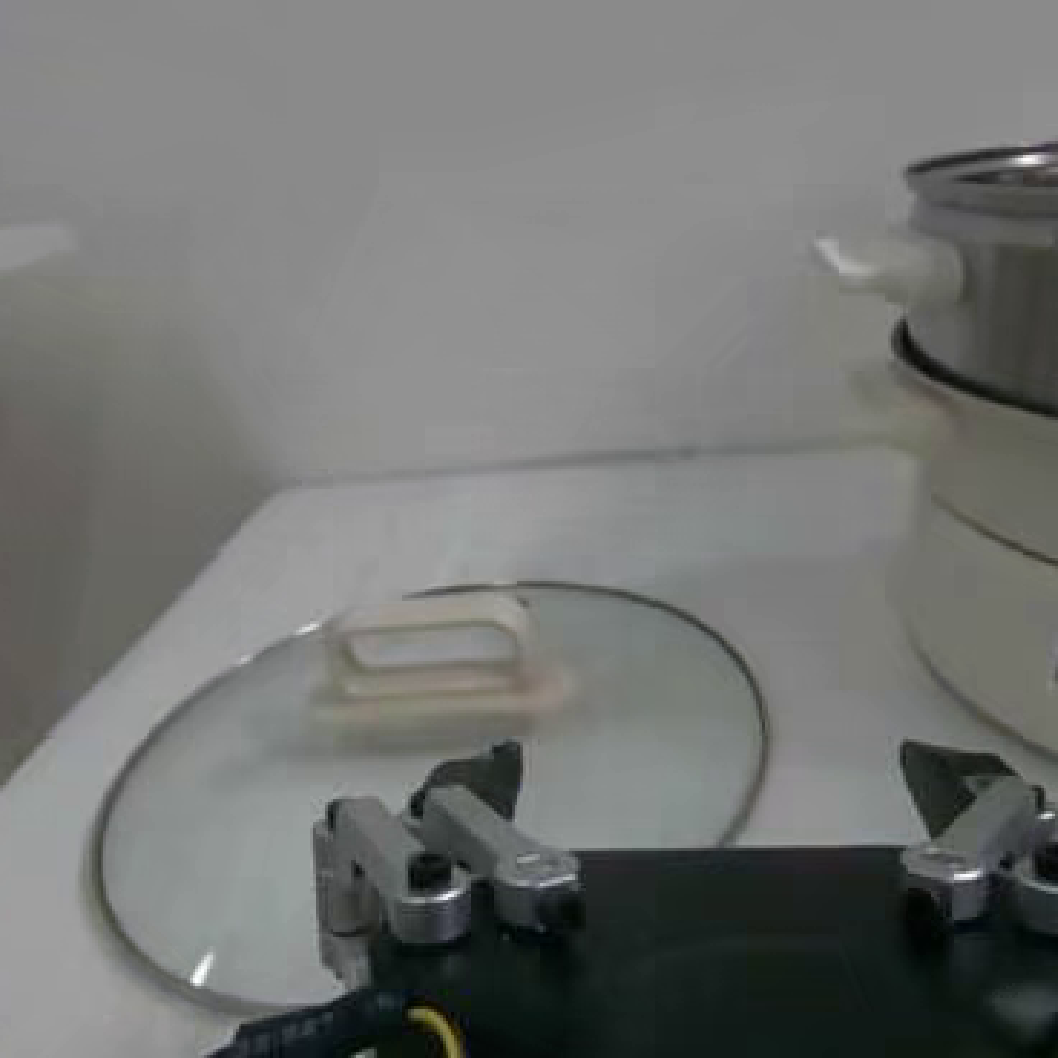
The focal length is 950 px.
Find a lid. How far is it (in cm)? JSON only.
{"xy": [619, 691], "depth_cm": 45.0}
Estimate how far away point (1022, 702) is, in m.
0.372
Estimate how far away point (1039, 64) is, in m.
0.619
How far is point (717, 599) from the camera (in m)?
0.528
